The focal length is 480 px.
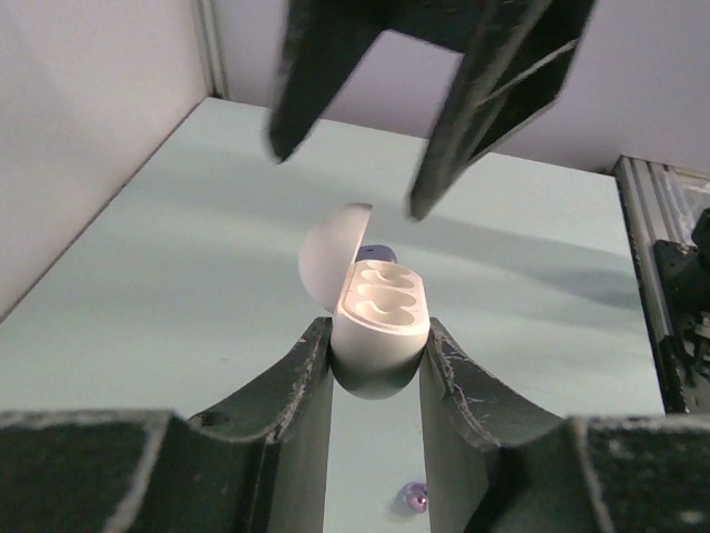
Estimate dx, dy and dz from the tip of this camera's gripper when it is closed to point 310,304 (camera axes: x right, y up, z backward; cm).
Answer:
(-5.9, -2.5, -40.8)

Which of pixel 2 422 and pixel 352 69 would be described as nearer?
pixel 2 422

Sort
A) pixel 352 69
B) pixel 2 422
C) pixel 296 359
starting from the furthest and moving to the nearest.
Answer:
pixel 352 69 → pixel 296 359 → pixel 2 422

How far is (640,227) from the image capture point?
678 mm

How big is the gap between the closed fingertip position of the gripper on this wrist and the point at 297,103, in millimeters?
80

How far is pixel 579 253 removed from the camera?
63.8cm

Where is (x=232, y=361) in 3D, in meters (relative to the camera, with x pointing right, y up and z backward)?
(-0.126, -0.098, -0.504)

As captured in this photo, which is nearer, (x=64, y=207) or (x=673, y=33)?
(x=64, y=207)

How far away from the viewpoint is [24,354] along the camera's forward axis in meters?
0.50

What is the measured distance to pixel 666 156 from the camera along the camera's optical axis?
777 millimetres

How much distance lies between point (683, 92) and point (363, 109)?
1.685 ft

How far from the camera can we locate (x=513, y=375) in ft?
1.66

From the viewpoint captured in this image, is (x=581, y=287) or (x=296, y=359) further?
(x=581, y=287)

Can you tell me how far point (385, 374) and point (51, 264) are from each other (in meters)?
0.59

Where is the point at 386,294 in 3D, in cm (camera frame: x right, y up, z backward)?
(0.8, -0.7, -12.2)

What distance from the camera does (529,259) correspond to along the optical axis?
62.6cm

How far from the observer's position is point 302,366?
102mm

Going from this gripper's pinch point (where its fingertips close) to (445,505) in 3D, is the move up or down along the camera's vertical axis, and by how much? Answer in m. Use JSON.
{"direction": "down", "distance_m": 0.024}

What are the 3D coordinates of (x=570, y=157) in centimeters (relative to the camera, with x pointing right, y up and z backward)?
(38.3, 19.4, -82.2)

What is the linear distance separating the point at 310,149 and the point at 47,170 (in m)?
0.35

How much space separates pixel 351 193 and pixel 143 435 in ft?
2.19

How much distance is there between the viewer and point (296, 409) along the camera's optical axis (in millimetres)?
80

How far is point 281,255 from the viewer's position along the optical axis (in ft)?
1.99

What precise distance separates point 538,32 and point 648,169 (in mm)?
767

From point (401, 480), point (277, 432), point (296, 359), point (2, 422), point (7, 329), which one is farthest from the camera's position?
point (7, 329)

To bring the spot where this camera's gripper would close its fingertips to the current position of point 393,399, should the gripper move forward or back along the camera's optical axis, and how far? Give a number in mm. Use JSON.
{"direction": "forward", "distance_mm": 333}

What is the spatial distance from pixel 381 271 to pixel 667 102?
0.80 meters
